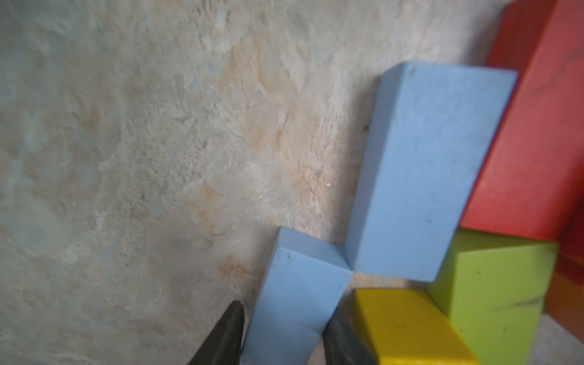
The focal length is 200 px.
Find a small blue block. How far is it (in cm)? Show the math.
Position in the image: (293, 300)
Edges: (258, 294), (329, 319)
Span in pixels = sqrt((329 - 258)^2 + (319 - 294)^2) = 75 px
Real span: about 2.7 cm
Distance from the camera = focal length * real span / span in pixels = 200 * 2.7 / 75 = 7.2 cm
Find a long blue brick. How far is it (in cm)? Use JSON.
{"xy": [426, 173], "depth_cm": 5.8}
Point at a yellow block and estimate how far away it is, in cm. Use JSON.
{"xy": [404, 325], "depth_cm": 6.9}
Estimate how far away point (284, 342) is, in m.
0.079
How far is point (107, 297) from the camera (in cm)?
9.7
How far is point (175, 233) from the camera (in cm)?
8.4
